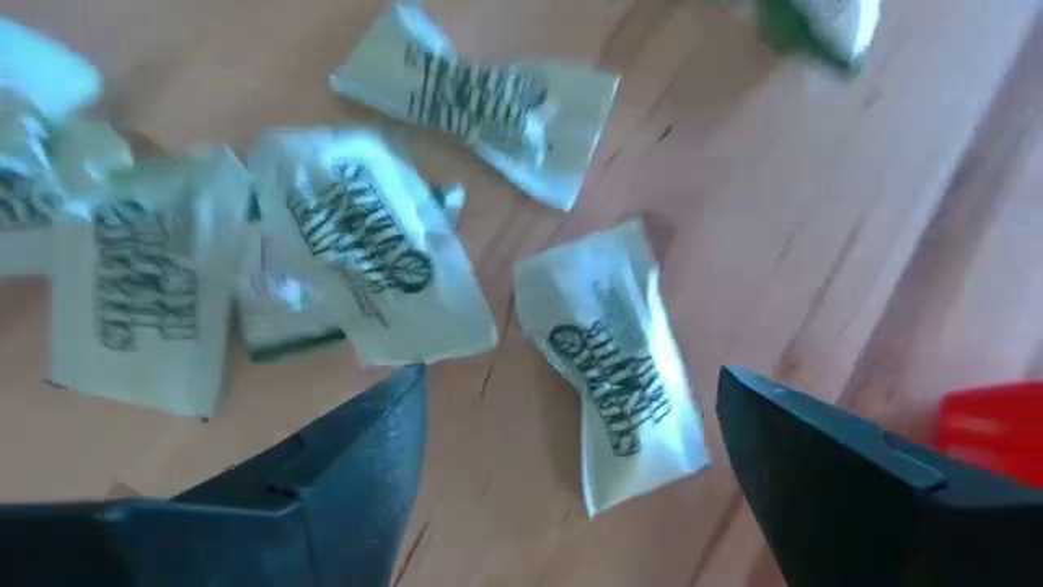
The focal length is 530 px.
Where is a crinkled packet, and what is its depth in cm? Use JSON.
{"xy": [592, 312], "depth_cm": 12.1}
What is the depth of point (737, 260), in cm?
13.4
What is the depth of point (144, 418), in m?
0.11
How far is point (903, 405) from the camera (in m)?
0.14
